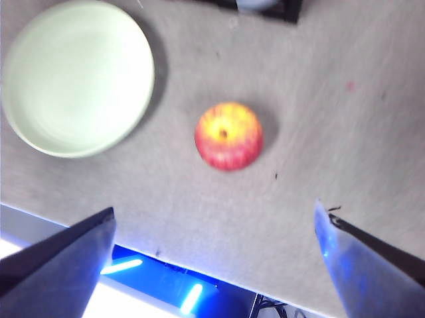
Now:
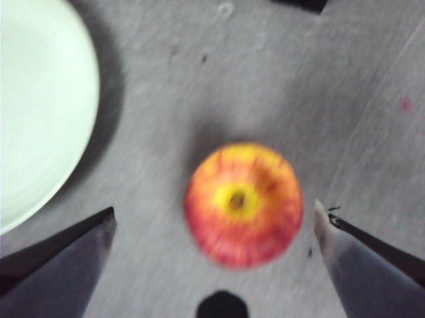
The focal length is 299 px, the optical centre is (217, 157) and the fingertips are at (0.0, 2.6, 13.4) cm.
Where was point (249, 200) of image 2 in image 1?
[228, 131]
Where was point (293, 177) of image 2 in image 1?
[254, 118]
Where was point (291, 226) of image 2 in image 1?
[250, 145]
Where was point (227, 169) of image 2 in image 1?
[217, 114]
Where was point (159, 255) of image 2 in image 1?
[184, 170]
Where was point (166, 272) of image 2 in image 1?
[188, 180]
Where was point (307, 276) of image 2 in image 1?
[273, 189]
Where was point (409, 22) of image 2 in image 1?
[358, 28]
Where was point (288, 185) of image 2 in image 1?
[251, 123]
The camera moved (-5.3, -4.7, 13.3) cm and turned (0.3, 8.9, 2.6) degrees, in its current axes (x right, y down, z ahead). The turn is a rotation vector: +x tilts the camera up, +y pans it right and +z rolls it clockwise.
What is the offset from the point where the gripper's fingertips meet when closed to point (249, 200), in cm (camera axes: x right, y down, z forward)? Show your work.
In image 1: (228, 131)
Lens distortion: small
With the camera's turn undone = (228, 131) rotated by (-0.3, -8.9, -2.6) degrees = (180, 133)
Parallax in x = 180 - 249 = -69 px
Pixels from centre = 180 - 217 = -37 px
Depth = (focal length × move right - pixels from centre × move ahead) / parallax = (299 × (-5.3) - (-37) × 13.3) / (-69) = (-1584.7 - (-492.1)) / (-69) = -1092.6 / (-69) = 15.8 cm
Right of the camera = (x - centre x) × depth / focal length = (249 - 217) × 15.8 / 299 = 1.7 cm
Down from the camera = (y - centre y) × depth / focal length = (200 - 157) × 15.8 / 299 = 2.3 cm
From the fingertips = (right, down, depth) - fingertips = (1.7, 2.3, 15.8) - (0.0, 2.6, 13.4) = (1.7, -0.3, 2.4) cm
Between the fingers? no
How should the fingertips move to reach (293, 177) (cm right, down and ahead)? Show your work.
In image 1: (254, 118)
Lens distortion: small
With the camera's turn undone = (254, 118) rotated by (-0.3, -8.9, -2.6) degrees = (206, 119)
Parallax in x = 206 - 293 = -87 px
Pixels from centre = 206 - 217 = -11 px
Depth = (focal length × move right - pixels from centre × move ahead) / parallax = (299 × (-5.3) - (-11) × 13.3) / (-87) = (-1584.7 - (-146.3)) / (-87) = -1438.4 / (-87) = 16.5 cm
Right of the camera = (x - centre x) × depth / focal length = (293 - 217) × 16.5 / 299 = 4.2 cm
Down from the camera = (y - centre y) × depth / focal length = (177 - 157) × 16.5 / 299 = 1.1 cm
From the fingertips = (right, down, depth) - fingertips = (4.2, 1.1, 16.5) - (0.0, 2.6, 13.4) = (4.2, -1.5, 3.1) cm
Between the fingers? no
